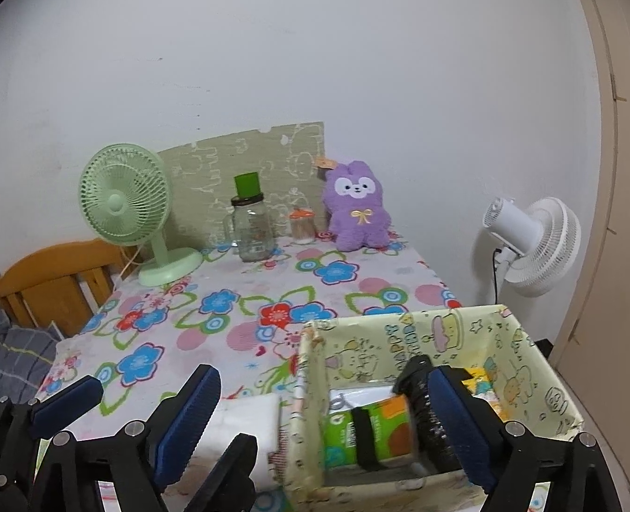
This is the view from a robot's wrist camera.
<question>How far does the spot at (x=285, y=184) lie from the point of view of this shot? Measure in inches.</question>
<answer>Approx. 27.8in</answer>
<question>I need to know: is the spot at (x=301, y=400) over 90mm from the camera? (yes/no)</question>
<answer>Yes</answer>
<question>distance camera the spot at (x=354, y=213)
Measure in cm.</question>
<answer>Approx. 60.7cm</answer>
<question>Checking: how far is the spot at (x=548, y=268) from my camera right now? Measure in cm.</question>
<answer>Approx. 51.5cm</answer>
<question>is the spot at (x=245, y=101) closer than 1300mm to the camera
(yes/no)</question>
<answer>Yes</answer>
